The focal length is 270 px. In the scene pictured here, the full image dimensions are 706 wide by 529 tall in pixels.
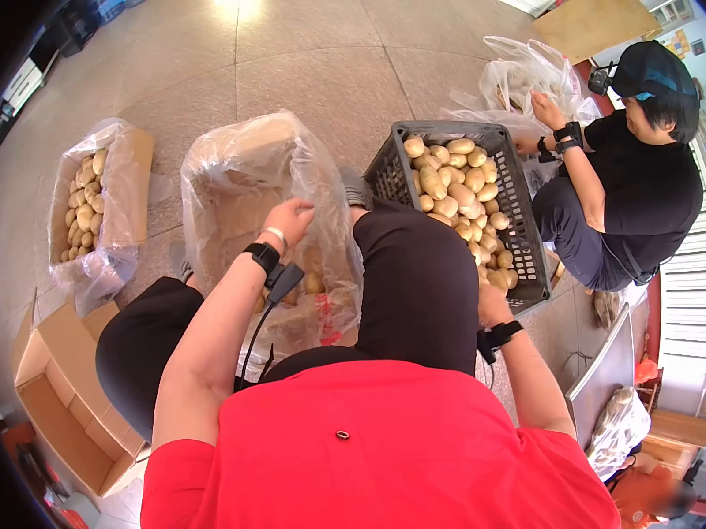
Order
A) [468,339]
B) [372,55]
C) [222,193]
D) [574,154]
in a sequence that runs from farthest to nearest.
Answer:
1. [372,55]
2. [222,193]
3. [574,154]
4. [468,339]

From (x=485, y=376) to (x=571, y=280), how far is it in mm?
596

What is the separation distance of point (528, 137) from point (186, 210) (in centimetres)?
108.0

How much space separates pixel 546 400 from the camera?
0.301 m

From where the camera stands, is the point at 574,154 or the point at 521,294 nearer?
the point at 574,154

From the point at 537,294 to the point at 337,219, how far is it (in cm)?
52.8

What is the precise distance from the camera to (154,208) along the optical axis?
665 mm

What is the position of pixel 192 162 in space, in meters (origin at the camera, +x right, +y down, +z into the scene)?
(-0.352, -0.219, 0.485)

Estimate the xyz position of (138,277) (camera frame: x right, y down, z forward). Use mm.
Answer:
(-652, 33, 627)

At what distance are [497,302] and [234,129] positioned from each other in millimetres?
688

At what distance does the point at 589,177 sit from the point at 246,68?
108.4 cm

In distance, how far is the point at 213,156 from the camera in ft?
1.641

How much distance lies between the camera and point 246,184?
66.4cm

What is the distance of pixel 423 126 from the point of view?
0.524 m

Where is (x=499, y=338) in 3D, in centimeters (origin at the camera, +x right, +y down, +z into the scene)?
(25.8, 13.2, 41.7)

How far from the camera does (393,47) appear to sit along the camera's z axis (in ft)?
2.750

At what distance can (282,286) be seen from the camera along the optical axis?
0.394m

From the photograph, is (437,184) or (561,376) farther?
(561,376)

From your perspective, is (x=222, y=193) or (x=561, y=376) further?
(x=561, y=376)

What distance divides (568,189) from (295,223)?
55.9 centimetres

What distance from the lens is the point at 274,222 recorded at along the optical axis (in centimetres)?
40.9

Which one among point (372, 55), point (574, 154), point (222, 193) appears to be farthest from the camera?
point (372, 55)

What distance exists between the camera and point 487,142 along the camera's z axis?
24.62 inches
